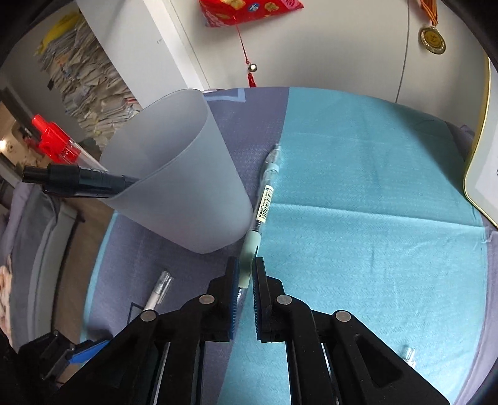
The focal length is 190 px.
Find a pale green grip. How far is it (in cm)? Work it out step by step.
Pixel: (253, 238)
Endpoints: (239, 286), (254, 231)
Apparent size = sqrt((254 - 239)^2 + (286 - 231)^2) = 57 px
Real size: about 4.1 cm
Depth = focal length * real size / apparent size = 190 * 4.1 / 57 = 13.7 cm
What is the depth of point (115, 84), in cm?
49.7
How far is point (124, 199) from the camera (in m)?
0.07
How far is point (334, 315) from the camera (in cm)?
6.6
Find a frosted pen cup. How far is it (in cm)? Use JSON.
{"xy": [189, 196], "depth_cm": 8.0}
